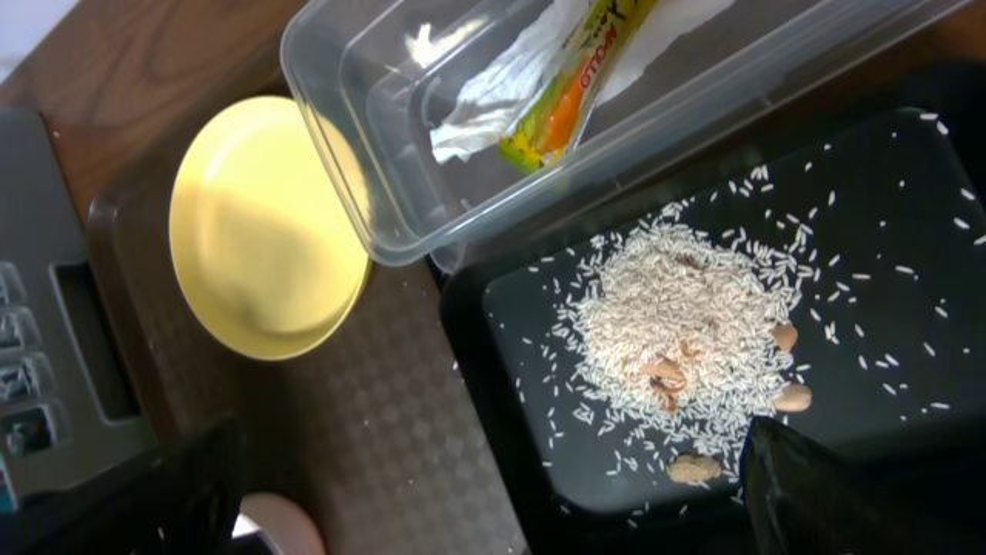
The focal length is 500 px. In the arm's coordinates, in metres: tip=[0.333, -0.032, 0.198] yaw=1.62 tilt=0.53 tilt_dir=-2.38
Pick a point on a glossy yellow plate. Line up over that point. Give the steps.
Glossy yellow plate: at (268, 255)
Going straight down, the gripper lands at: (618, 325)
Offset right in the picture: about -0.254 m
Offset up in the picture: about 0.039 m
Picture right, in the arm's axes = (cos(yaw), sin(yaw)) = (cos(1.62), sin(1.62)) = (-0.049, 0.999)
Picture up, in the arm's axes = (-sin(yaw), cos(yaw)) = (-0.999, -0.049)
Move = offset right * picture right + offset up * picture up = -0.254 * (-0.049, 0.999) + 0.039 * (-0.999, -0.049) = (-0.027, -0.256) m
Goal = tip + move = (0.333, -0.032) + (-0.027, -0.256) = (0.306, -0.288) m
Length of the move = sqrt((-0.027)^2 + (-0.256)^2) = 0.257 m
Lined up to begin with (within 0.02 m)? 0.257 >= 0.02, so no
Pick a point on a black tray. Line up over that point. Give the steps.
Black tray: at (495, 287)
Going straight down, the gripper lands at: (618, 325)
Offset right in the picture: about -0.075 m
Offset up in the picture: about 0.020 m
Picture right, in the arm's axes = (cos(yaw), sin(yaw)) = (cos(1.62), sin(1.62)) = (-0.049, 0.999)
Picture up, in the arm's axes = (-sin(yaw), cos(yaw)) = (-0.999, -0.049)
Move = offset right * picture right + offset up * picture up = -0.075 * (-0.049, 0.999) + 0.020 * (-0.999, -0.049) = (-0.016, -0.076) m
Goal = tip + move = (0.333, -0.032) + (-0.016, -0.076) = (0.317, -0.108) m
Length of the move = sqrt((-0.016)^2 + (-0.076)^2) = 0.078 m
Lined up to begin with (within 0.02 m)? 0.078 >= 0.02, so no
